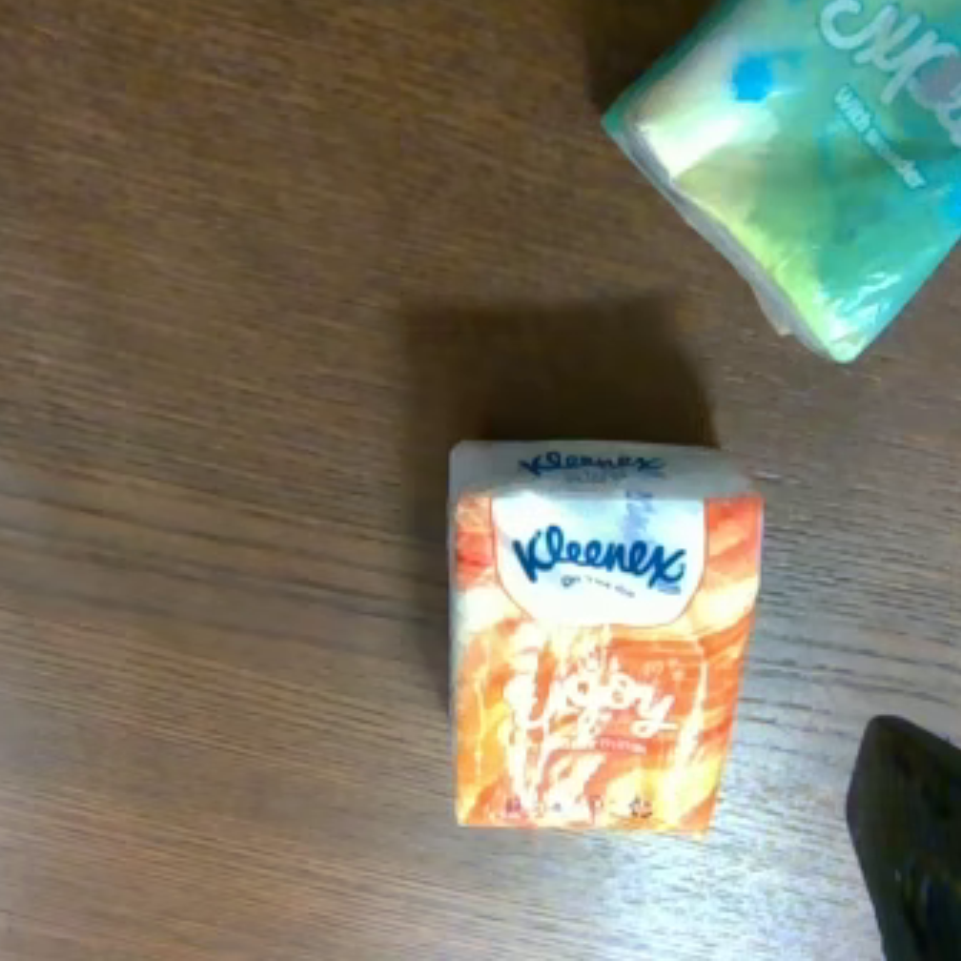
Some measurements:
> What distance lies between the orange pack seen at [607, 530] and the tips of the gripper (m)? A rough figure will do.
0.07
